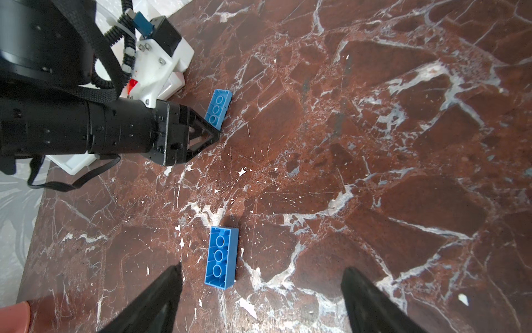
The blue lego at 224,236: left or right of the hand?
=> Left.
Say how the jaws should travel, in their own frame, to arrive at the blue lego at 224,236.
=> 1.6 inches to the left, 3.6 inches down and 4.5 inches forward.
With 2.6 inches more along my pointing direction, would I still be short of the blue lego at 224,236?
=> Yes.
